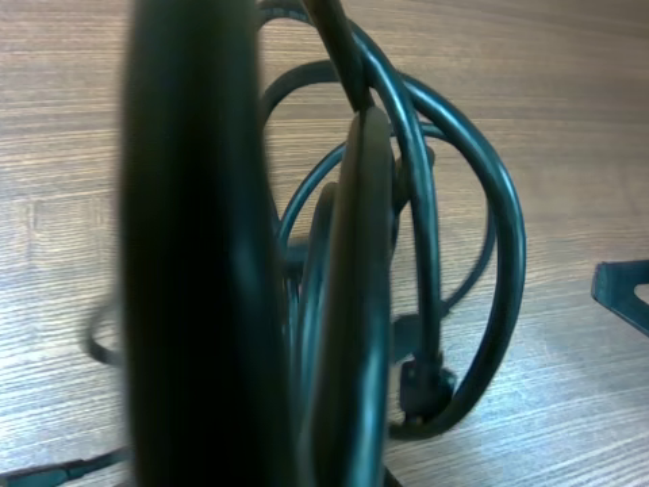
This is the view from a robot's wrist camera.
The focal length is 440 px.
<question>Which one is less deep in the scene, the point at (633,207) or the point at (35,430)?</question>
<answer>The point at (35,430)</answer>
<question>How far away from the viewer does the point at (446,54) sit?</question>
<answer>~0.404 meters</answer>
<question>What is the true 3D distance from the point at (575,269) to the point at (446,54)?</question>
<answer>~0.218 meters</answer>
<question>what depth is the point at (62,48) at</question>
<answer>~0.290 meters</answer>
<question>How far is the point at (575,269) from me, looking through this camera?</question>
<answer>~0.356 meters</answer>
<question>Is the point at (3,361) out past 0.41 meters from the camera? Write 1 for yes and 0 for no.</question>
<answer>0</answer>
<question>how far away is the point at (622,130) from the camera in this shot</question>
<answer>~0.439 meters</answer>
